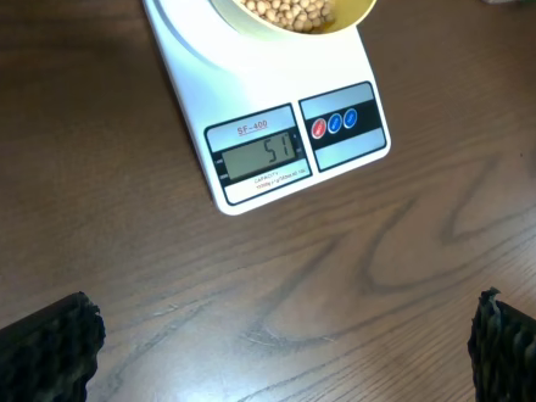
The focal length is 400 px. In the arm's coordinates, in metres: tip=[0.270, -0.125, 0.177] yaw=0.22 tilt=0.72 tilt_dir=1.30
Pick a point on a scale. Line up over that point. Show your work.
Scale: pixel (263, 74)
Going straight down, the gripper lands at: (181, 273)
Offset right in the image: about 0.045 m
Offset up in the image: about 0.137 m
Image right, in the arm's axes = (cos(yaw), sin(yaw)) = (cos(0.22), sin(0.22)) = (0.976, 0.218)
Image up, in the arm's axes = (-sin(yaw), cos(yaw)) = (-0.218, 0.976)
Move = offset right * image right + offset up * image up = 0.045 * (0.976, 0.218) + 0.137 * (-0.218, 0.976) = (0.014, 0.144) m
Goal = tip + move = (0.270, -0.125) + (0.014, 0.144) = (0.284, 0.019) m
Distance to move = sqrt(0.014^2 + 0.144^2) = 0.145 m
Lined up to begin with (within 0.02 m)? 0.145 >= 0.02, so no
